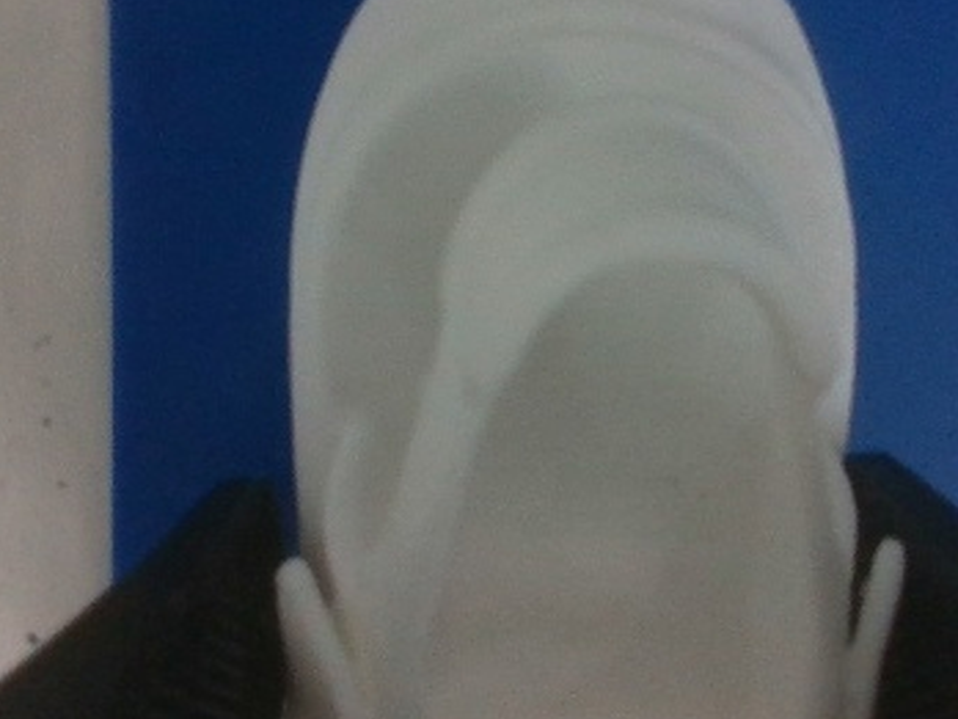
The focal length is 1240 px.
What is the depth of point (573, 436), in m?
0.124
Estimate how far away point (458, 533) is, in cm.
12.5
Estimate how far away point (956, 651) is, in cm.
9.0
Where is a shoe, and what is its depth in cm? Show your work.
Position in the image: (565, 582)
Edge pixels: (292, 315), (851, 319)
Apparent size = √((851 − 292)² + (319 − 315)²) = 559 px
Real size ≈ 5.8 cm
Depth = focal length × real size / apparent size = 1240 × 5.8 / 559 = 12.9 cm
